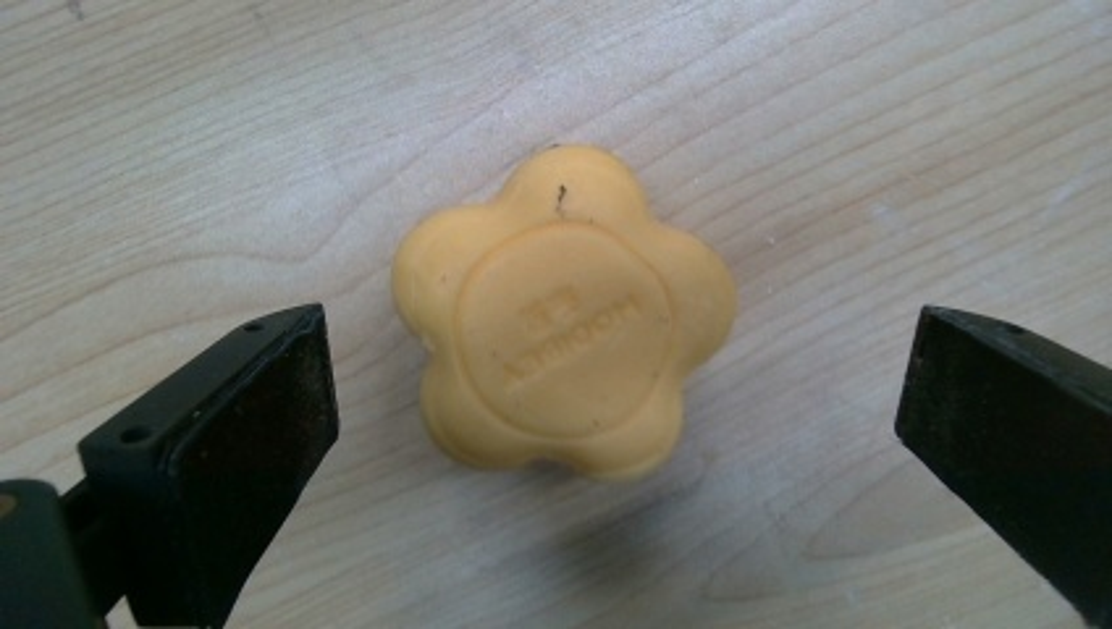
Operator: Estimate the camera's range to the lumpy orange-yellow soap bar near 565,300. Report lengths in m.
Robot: 0.10 m
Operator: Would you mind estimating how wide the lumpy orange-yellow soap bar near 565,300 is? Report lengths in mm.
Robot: 58 mm
